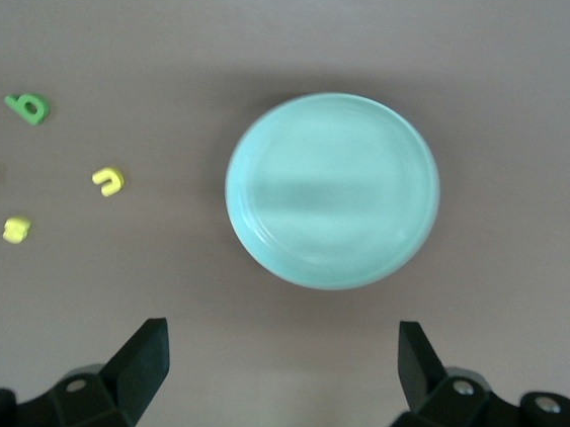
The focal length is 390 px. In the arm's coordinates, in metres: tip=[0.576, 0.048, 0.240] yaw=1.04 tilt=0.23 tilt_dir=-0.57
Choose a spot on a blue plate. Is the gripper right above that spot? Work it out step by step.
Blue plate: at (332, 181)
Spot straight below the gripper: (301, 171)
Offset right in the image ≈ 0.029 m
Offset up in the image ≈ -0.011 m
Image right, in the arm's axes = (cos(yaw), sin(yaw)) = (cos(1.04), sin(1.04)) = (0.506, 0.862)
Image up, in the arm's axes = (-sin(yaw), cos(yaw)) = (-0.862, 0.506)
Move = offset right × image right + offset up × image up = 0.029 × (0.506, 0.862) + (-0.011) × (-0.862, 0.506) = (0.024, 0.019) m
New position = tip + move = (0.576, 0.048) + (0.024, 0.019) = (0.600, 0.067) m
Distance to move = √(0.024² + 0.019²) = 0.031 m
Lined up (within 0.02 m)? 0.031 ≥ 0.02, so no
